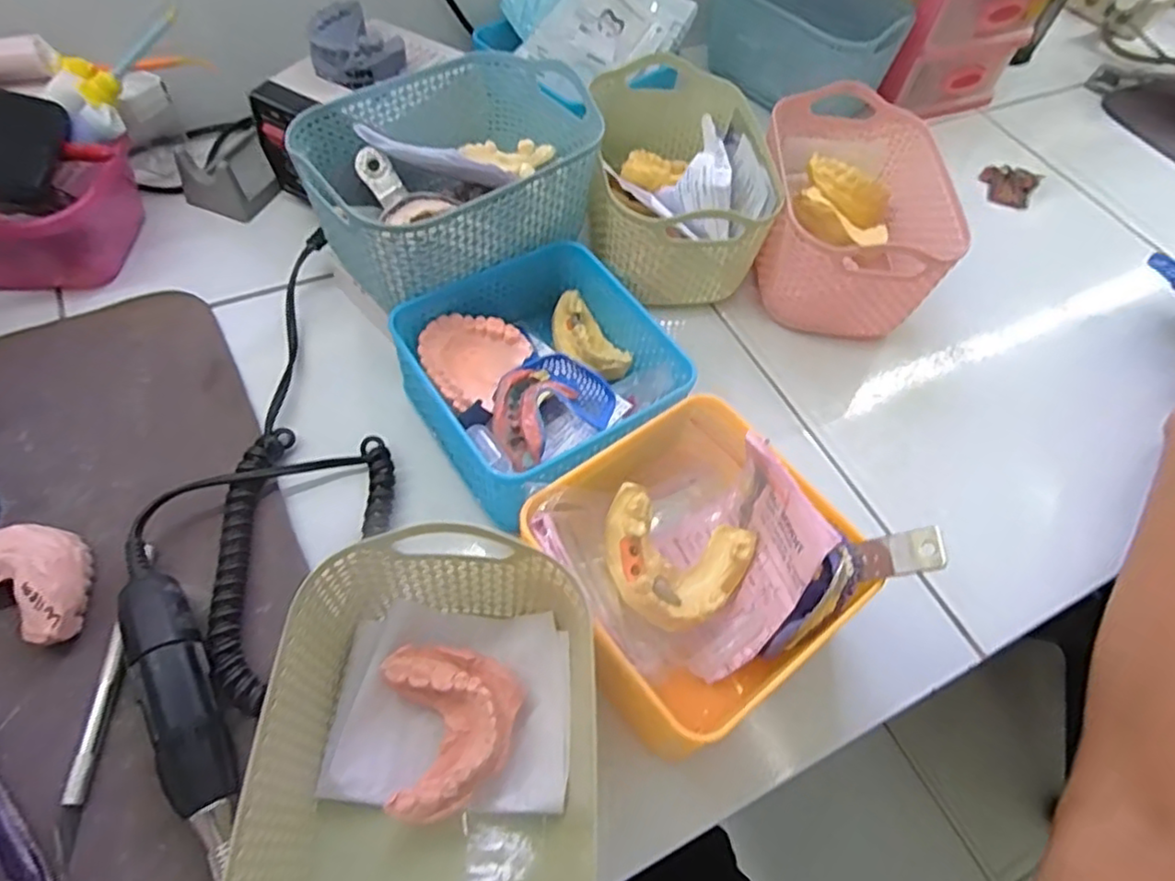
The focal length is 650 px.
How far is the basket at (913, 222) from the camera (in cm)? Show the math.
Edges: (858, 82), (858, 339)
Actual size: about 18.3 cm
Apparent size = 339 - 82 = 257 px
Distance from the camera = focal length * actual size / apparent size = 650 * 18.3 / 257 = 46.3 cm
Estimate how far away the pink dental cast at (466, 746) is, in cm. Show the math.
Edges: (428, 645), (428, 823)
Actual size: about 7.7 cm
Apparent size = 823 - 645 = 178 px
Distance from the camera = focal length * actual size / apparent size = 650 * 7.7 / 178 = 28.1 cm
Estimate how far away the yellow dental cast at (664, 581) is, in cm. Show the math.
Edges: (606, 516), (746, 573)
Actual size: about 7.2 cm
Apparent size = sqrt((746 - 606)^2 + (573 - 516)^2) = 151 px
Distance from the camera = focal length * actual size / apparent size = 650 * 7.2 / 151 = 31.0 cm
